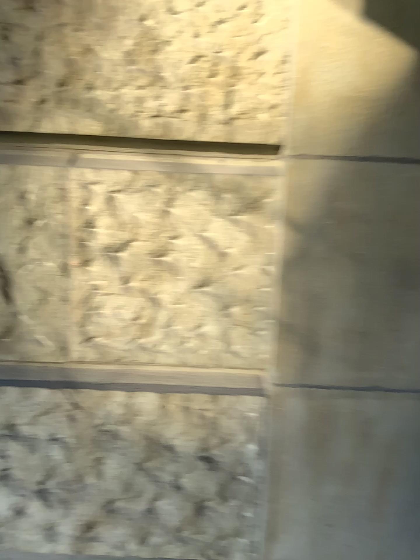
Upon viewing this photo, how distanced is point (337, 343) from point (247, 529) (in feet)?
1.72

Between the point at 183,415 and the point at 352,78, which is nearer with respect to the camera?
the point at 352,78

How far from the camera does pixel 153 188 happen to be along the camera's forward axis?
1017mm

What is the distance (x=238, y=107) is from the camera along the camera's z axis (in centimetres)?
99

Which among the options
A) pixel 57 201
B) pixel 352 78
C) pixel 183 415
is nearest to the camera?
pixel 352 78

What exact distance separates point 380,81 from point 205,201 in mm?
433

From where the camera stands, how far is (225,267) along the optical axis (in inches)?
41.1

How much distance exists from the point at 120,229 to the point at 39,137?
0.94 feet

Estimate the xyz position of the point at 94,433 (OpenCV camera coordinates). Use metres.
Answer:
(-0.28, 0.38, 1.12)

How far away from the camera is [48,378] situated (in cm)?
112

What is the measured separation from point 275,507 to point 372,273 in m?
0.60

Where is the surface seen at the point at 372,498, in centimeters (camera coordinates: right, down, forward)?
(39, 54, 110)

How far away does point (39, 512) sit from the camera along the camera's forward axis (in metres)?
1.15

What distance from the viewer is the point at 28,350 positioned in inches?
42.8

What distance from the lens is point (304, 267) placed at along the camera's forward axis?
1.01 m

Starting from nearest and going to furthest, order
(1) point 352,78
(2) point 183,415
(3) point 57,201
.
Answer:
(1) point 352,78
(3) point 57,201
(2) point 183,415

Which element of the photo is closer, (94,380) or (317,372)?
(317,372)

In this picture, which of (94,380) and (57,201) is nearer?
(57,201)

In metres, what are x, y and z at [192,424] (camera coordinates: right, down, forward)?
(-0.04, 0.36, 1.11)

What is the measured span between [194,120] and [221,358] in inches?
21.1

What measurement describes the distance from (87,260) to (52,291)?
0.36ft

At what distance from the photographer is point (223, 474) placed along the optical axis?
44.3 inches

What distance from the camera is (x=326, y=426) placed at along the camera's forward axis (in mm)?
1073
